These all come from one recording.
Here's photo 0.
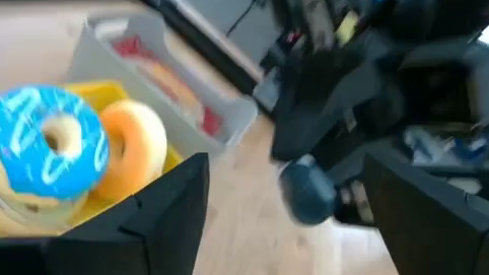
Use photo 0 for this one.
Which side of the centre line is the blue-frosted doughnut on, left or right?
left

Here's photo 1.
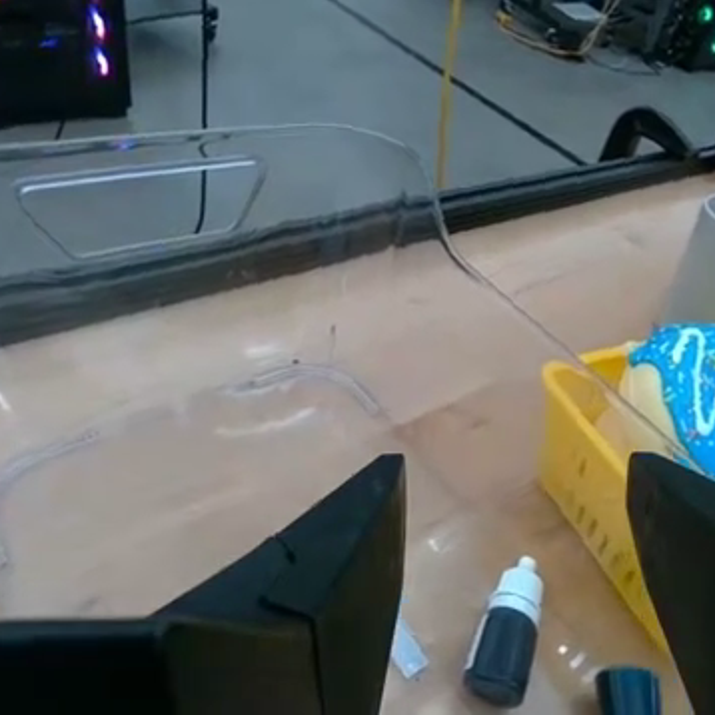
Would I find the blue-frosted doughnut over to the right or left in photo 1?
right

